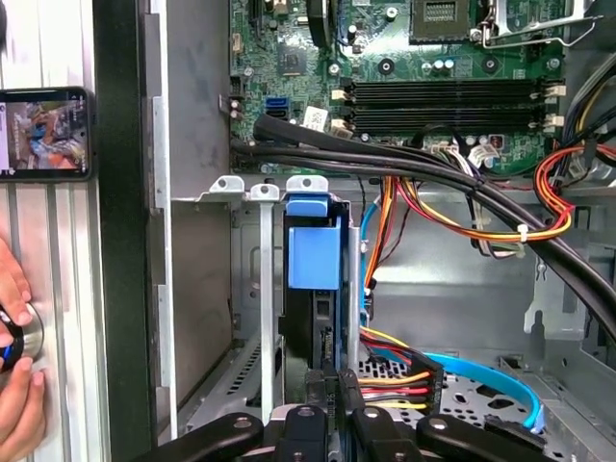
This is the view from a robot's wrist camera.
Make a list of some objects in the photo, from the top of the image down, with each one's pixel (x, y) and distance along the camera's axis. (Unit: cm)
green motherboard: [273, 53], 29.2 cm
black RAM slot: [442, 93], 27.8 cm
black RAM slot: [508, 120], 27.4 cm
black smartphone: [45, 134], 32.6 cm
black cable bundle: [333, 153], 22.5 cm

